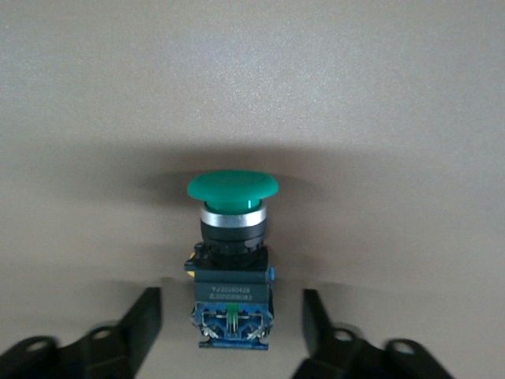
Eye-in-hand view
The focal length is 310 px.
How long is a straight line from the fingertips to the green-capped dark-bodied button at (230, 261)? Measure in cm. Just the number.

4.2

